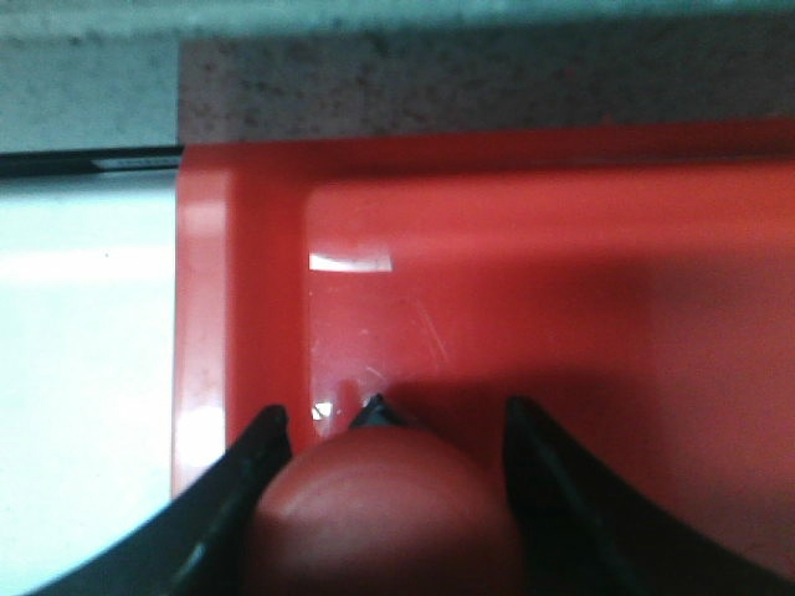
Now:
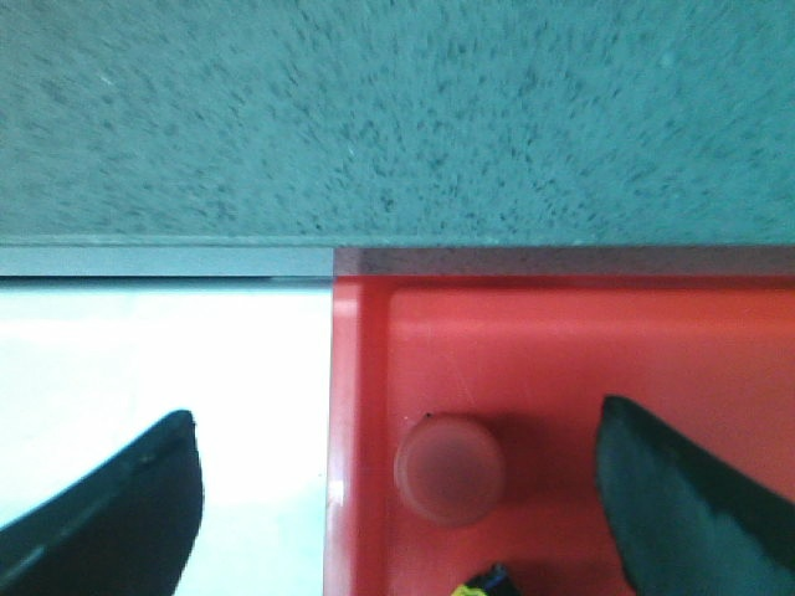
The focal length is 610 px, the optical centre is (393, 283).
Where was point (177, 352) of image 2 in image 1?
out of view
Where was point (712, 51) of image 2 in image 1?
out of view
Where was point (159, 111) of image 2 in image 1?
out of view
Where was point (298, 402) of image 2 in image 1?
[149, 395]
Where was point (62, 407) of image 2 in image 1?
out of view
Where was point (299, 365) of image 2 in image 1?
[149, 328]
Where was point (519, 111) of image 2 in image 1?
out of view
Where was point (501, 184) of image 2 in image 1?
out of view
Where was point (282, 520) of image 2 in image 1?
out of view
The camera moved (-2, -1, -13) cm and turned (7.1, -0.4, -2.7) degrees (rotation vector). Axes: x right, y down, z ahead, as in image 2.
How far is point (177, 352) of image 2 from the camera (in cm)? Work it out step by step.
Match in image 1: out of view, so can't triangulate
Estimated depth ≈ 29.3 cm
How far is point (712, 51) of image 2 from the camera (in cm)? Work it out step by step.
Match in image 1: out of view, so can't triangulate
Estimated depth ≈ 21.7 cm
